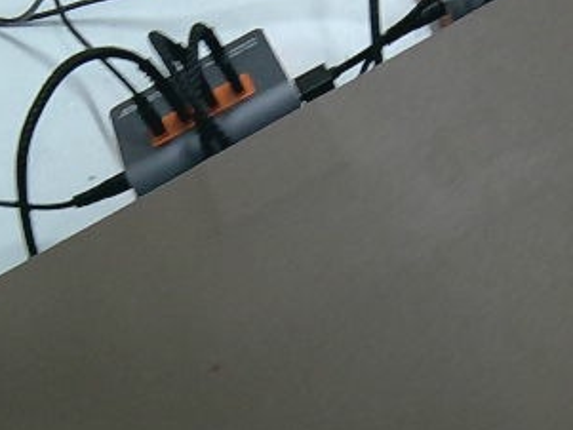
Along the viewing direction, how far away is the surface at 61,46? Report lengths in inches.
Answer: The depth is 20.7in.
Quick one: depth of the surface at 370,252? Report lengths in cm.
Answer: Somewhere near 31.6cm.
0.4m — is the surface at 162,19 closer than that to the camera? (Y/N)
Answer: N
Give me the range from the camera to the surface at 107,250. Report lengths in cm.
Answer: Somewhere near 34.4cm.
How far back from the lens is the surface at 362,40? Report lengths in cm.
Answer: Roughly 47.4cm from the viewpoint.
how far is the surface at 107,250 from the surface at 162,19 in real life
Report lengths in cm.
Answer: About 21.2cm, straight-line.
